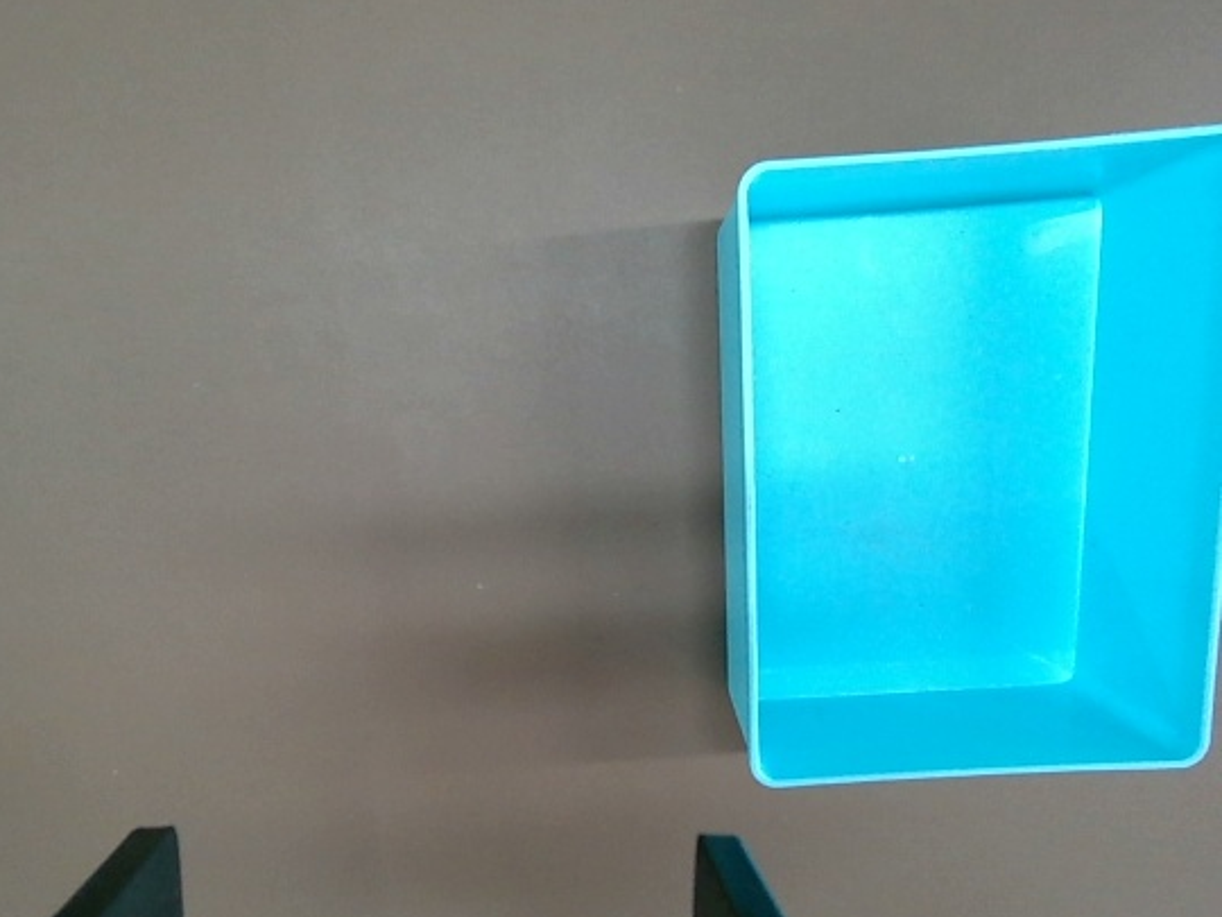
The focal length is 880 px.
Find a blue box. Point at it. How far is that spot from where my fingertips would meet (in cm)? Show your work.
Where the fingertips would meet: pixel (445, 857), depth ≈ 16.4 cm
Blue box: pixel (974, 336), depth ≈ 52.3 cm
Ahead = object depth − fingertip depth = 52.3 − 16.4 = 35.9 cm
Right of the fingertips ≈ 29.4 cm
Down from the fingertips ≈ -18.1 cm
Total distance = √(ahead² + right² + down²) = √(35.9² + 29.4² + (-18.1)²) = 49.8 cm
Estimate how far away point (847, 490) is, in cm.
54.2
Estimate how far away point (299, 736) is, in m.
0.584
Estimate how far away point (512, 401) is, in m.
0.540
